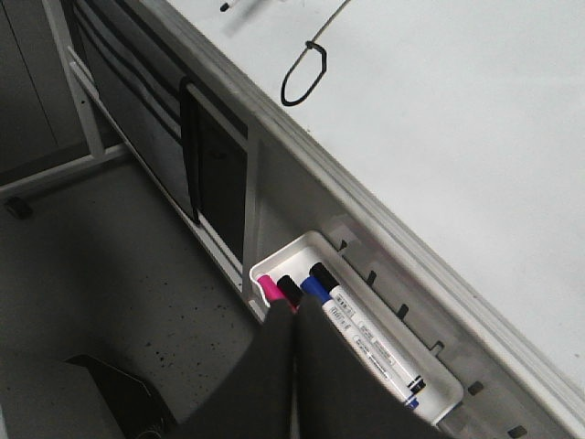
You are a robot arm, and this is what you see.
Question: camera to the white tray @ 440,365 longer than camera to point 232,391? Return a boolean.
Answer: True

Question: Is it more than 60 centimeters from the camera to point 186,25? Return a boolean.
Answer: False

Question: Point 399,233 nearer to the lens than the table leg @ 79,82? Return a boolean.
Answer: True

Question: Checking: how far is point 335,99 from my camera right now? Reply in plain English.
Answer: As far as I can tell, point 335,99 is 31.5 centimeters from the camera.

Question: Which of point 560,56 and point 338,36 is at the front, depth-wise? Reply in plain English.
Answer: In the depth comparison of point 560,56 and point 338,36, the closer one is point 560,56.

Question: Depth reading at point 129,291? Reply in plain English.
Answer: The camera is separated from point 129,291 by 115.7 centimeters.

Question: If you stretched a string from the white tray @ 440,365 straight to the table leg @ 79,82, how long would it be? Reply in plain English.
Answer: The direct distance between the white tray @ 440,365 and the table leg @ 79,82 works out to 107.3 centimeters.

